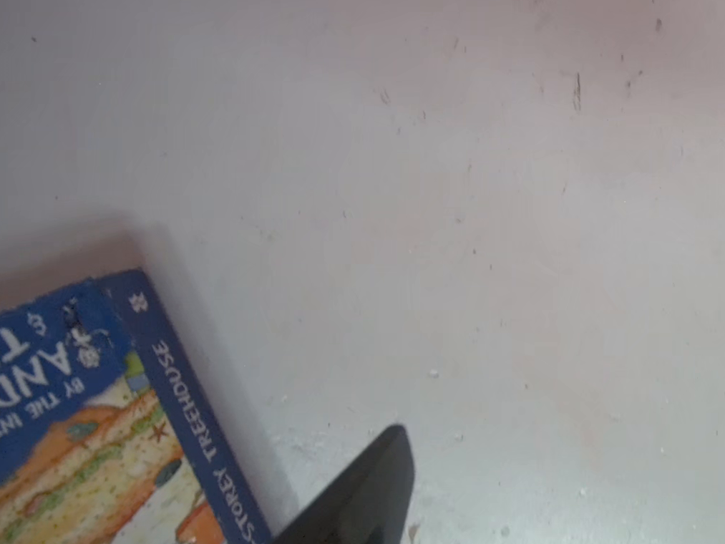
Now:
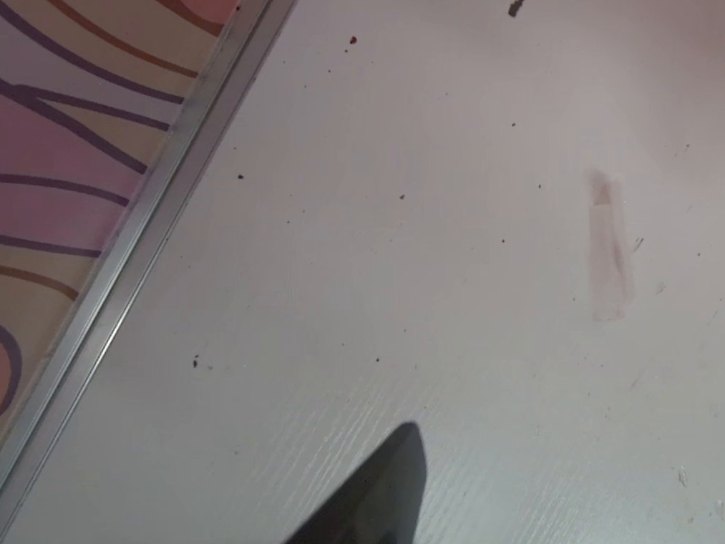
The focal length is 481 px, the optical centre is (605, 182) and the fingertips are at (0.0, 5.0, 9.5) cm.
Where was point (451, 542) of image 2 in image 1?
[164, 213]
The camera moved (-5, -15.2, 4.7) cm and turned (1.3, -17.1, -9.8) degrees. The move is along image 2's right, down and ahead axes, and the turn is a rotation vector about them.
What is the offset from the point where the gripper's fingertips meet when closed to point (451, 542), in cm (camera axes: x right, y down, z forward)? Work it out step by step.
In image 1: (164, 213)
Lens distortion: small
With the camera's turn undone = (164, 213) rotated by (-1.3, 17.1, 9.8) degrees = (376, 166)
Disparity in y = 166 - 542 = -376 px
Pixels from centre = 166 - 182 = -16 px
Depth = (focal length * move down - pixels from centre * move ahead) / disparity = (481 * (-15.2) - (-16) * 4.7) / (-376) = (-7311.2 - (-75.2)) / (-376) = -7236 / (-376) = 19.2 cm
Right of the camera: about -6.1 cm
Down from the camera: about 13.5 cm
From the fingertips = (right, down, depth) - fingertips = (-6.1, 13.5, 19.2) - (0.0, 5.0, 9.5) = (-6.1, 8.5, 9.7) cm
Between the fingers? no
